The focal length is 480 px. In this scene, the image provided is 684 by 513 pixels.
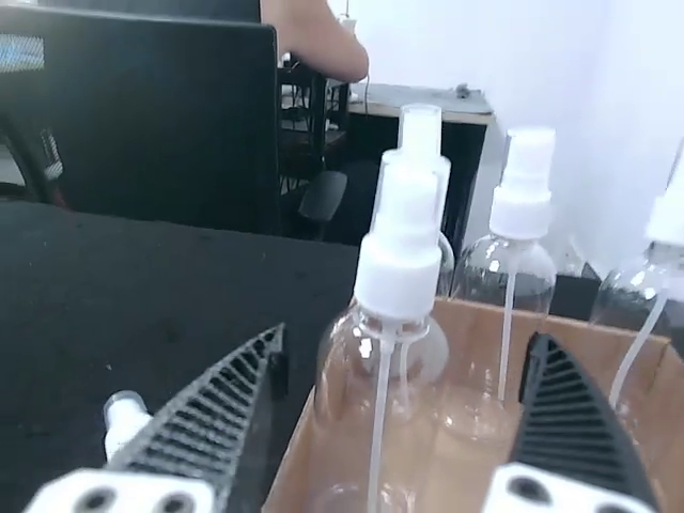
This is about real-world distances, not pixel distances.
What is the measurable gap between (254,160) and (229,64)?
0.379ft

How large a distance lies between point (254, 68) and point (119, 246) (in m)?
0.30

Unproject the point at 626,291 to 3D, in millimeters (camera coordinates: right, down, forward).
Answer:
(114, 15, 192)

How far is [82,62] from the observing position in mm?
578

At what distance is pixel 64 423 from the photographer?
21.3 centimetres

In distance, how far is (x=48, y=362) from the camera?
244mm

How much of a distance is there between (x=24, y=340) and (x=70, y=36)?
44.9 centimetres

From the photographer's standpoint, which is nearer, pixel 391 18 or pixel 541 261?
pixel 541 261

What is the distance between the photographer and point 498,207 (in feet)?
0.61

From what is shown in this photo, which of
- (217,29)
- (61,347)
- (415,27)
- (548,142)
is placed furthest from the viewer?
(415,27)

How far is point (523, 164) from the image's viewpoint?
6.90 inches

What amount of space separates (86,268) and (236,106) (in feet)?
1.07

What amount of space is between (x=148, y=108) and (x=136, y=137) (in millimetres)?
44

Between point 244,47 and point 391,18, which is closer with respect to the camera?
point 244,47

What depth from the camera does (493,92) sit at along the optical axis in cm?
131.0

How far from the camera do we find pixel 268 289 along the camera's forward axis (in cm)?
30.8

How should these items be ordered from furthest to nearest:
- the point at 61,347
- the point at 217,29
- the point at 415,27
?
the point at 415,27 > the point at 217,29 > the point at 61,347

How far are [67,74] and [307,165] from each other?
0.42 metres

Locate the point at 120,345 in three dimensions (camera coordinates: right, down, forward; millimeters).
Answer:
(-114, 50, 257)

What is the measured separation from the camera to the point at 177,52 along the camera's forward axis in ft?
1.83

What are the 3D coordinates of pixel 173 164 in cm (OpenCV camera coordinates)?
(-21.0, -11.4, 63.2)

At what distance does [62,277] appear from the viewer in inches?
12.20
